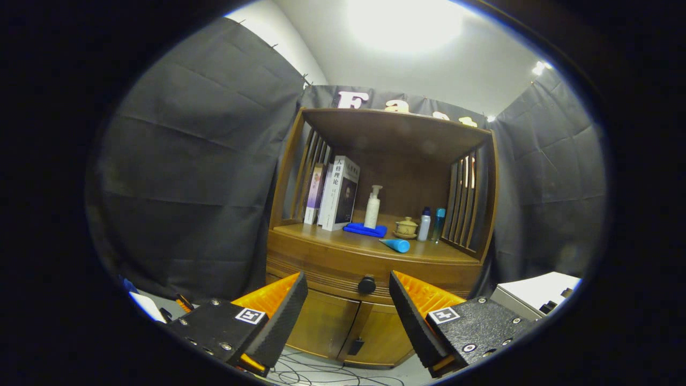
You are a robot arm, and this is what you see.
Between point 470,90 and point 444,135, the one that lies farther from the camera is point 470,90.
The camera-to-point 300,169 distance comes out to 53cm.
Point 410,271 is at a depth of 33cm.
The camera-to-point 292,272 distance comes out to 38cm.
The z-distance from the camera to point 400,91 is 147cm.
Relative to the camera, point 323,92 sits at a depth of 151cm.
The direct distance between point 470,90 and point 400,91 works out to 151cm.
